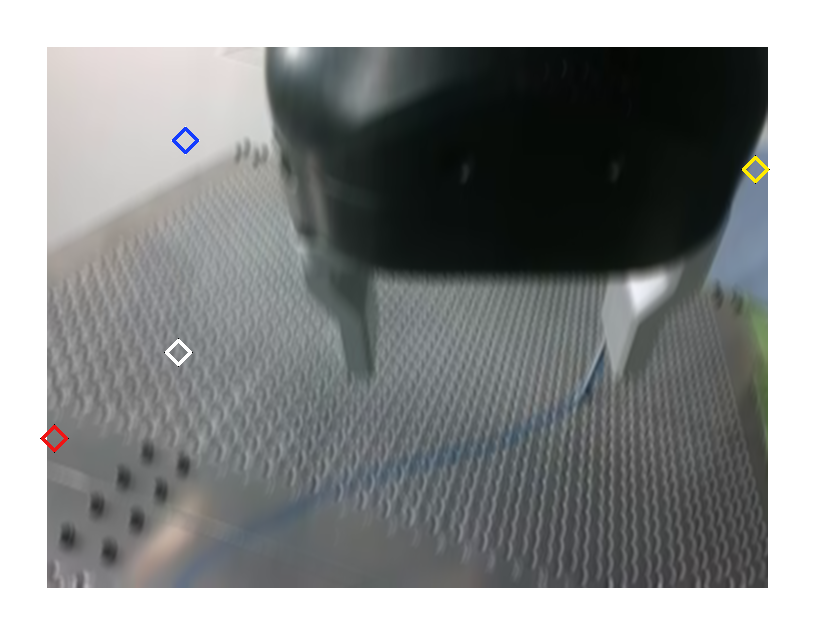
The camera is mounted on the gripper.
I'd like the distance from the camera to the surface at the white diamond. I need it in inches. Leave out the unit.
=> 25.7
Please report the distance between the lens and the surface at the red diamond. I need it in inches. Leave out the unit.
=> 21.0
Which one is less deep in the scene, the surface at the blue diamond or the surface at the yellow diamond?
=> surface at the yellow diamond
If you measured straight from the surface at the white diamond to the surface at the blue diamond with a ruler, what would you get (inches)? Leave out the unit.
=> 45.5
